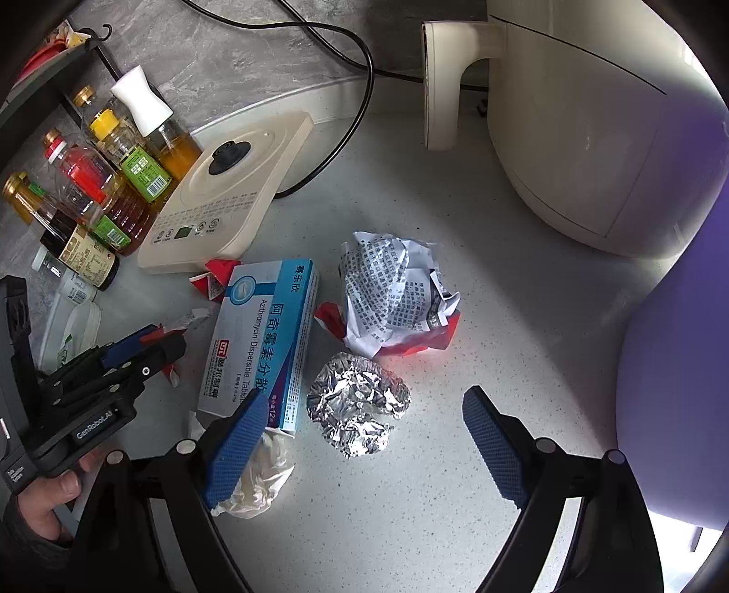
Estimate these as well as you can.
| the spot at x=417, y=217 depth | 19 cm. |
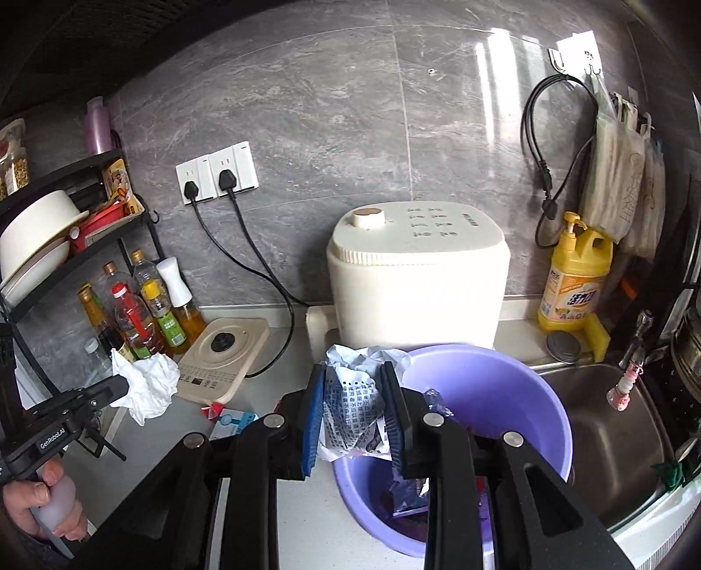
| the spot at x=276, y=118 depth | 36 cm. |
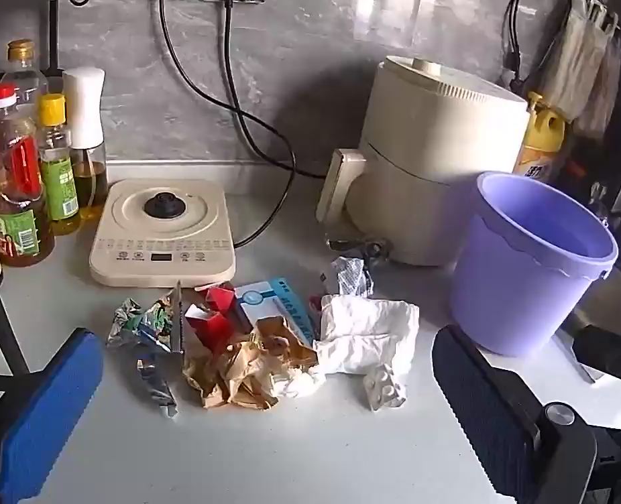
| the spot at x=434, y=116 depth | 45 cm. |
